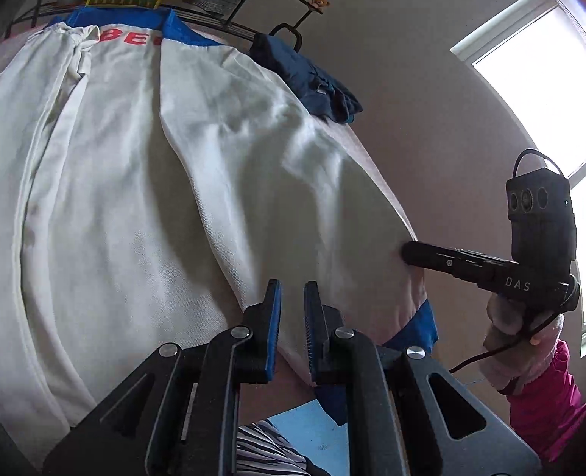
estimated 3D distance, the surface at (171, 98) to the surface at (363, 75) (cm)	117.5
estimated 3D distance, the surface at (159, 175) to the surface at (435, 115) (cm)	114.7
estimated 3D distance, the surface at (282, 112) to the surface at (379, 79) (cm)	105.4
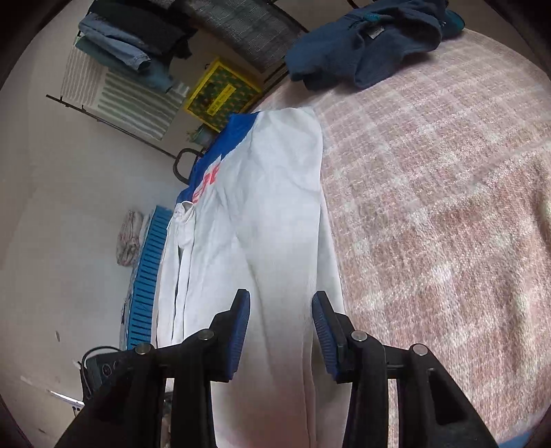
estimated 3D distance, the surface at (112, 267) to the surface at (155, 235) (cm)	100.7
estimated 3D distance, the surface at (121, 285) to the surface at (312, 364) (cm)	302.4
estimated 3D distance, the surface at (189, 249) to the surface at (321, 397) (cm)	34.5
